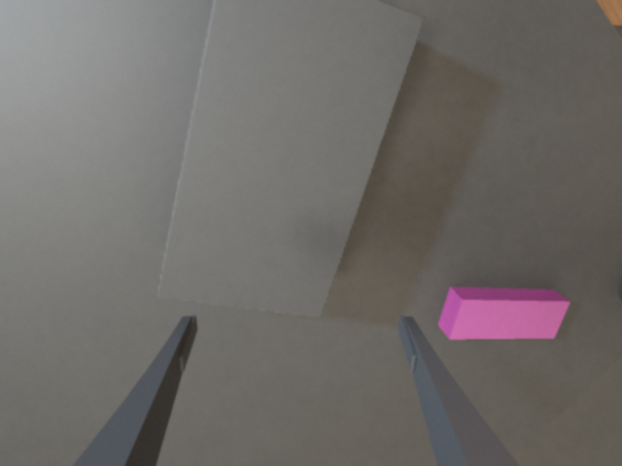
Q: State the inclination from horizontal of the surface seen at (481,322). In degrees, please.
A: 0°
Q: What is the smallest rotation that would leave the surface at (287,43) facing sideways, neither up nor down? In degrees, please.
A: 90°
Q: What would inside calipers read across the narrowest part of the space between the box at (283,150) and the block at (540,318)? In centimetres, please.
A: 14.5 cm
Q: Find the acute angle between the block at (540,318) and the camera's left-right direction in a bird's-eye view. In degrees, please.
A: 9°
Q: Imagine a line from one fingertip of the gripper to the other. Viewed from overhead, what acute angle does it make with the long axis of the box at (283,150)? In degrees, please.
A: 74°
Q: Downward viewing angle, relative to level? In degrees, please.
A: 62°
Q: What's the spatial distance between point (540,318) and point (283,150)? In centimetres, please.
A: 31.6 cm
